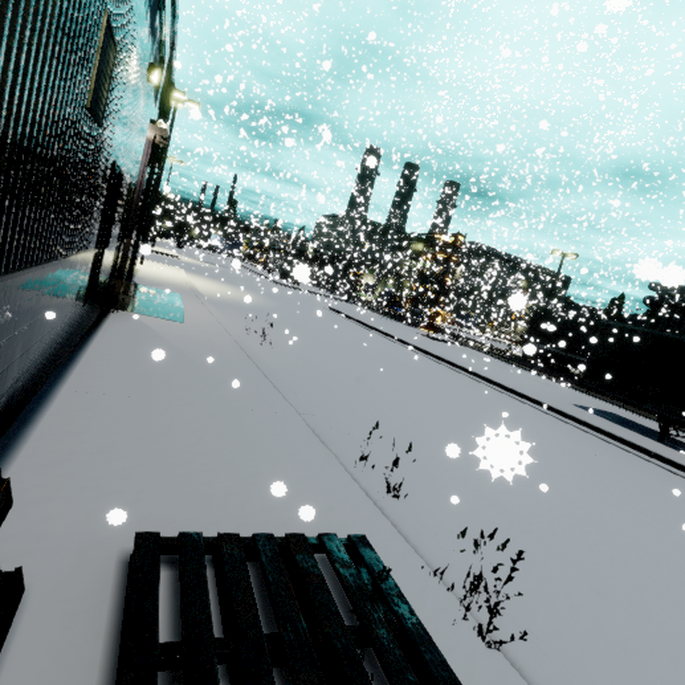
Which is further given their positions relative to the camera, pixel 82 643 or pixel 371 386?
pixel 371 386

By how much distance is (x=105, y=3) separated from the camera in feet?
13.9

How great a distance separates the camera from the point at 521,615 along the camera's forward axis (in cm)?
422

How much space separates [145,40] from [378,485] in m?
8.51

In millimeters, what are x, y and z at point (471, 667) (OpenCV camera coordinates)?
(909, 2300, 3088)

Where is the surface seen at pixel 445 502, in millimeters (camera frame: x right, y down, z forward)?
(1474, 2289, 6158)

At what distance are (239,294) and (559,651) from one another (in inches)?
961

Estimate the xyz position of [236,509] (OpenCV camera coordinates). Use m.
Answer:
(-1.02, 1.60, 4.10)

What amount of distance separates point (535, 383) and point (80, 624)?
22.2 meters

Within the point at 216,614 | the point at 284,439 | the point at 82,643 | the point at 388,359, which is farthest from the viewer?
the point at 388,359

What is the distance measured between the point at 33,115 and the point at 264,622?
3.96 meters

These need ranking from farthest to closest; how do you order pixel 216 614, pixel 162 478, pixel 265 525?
1. pixel 162 478
2. pixel 265 525
3. pixel 216 614

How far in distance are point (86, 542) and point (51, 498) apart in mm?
644

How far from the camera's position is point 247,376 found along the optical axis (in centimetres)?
850

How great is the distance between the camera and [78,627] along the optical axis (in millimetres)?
2527

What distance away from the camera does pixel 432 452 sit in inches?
318

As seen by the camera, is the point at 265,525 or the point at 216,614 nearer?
the point at 216,614

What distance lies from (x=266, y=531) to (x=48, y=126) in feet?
12.8

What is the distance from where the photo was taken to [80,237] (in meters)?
5.69

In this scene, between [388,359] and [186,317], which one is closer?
[186,317]

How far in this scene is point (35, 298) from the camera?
13.7 feet

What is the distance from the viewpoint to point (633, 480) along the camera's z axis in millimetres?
10200

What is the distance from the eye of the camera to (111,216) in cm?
837
